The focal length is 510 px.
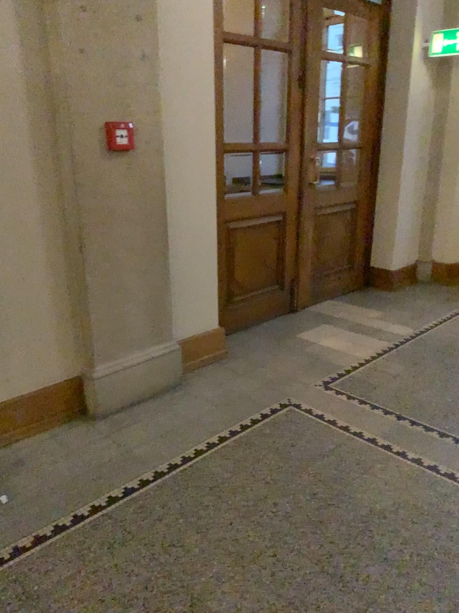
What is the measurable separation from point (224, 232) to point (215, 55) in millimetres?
1216

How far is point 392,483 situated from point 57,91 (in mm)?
2363

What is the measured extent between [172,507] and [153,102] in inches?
78.2

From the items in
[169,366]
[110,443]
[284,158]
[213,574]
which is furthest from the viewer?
[284,158]

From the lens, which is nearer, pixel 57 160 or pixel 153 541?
pixel 153 541

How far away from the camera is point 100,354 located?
109 inches

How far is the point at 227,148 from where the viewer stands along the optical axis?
3.63 meters

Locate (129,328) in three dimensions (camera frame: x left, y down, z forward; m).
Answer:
(0.57, 0.16, 2.88)

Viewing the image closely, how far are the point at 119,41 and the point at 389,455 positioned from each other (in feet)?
7.88

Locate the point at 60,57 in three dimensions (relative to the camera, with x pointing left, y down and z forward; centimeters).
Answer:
(77, -111, 231)

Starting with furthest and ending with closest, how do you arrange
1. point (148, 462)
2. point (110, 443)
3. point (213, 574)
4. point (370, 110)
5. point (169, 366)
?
point (370, 110) > point (169, 366) > point (110, 443) > point (148, 462) > point (213, 574)

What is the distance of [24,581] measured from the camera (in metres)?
1.76

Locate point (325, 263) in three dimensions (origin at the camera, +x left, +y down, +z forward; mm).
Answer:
(-919, -345, 4805)

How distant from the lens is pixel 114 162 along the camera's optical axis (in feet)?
8.50

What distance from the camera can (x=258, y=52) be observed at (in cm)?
362

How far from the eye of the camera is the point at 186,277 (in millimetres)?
3258

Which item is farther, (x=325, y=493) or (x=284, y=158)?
(x=284, y=158)

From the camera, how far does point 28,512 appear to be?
6.84 feet

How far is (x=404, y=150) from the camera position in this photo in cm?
488

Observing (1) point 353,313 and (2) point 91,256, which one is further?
(1) point 353,313

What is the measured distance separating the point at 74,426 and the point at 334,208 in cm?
309

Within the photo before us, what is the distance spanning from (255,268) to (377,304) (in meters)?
1.34

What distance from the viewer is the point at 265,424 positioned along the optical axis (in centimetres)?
269
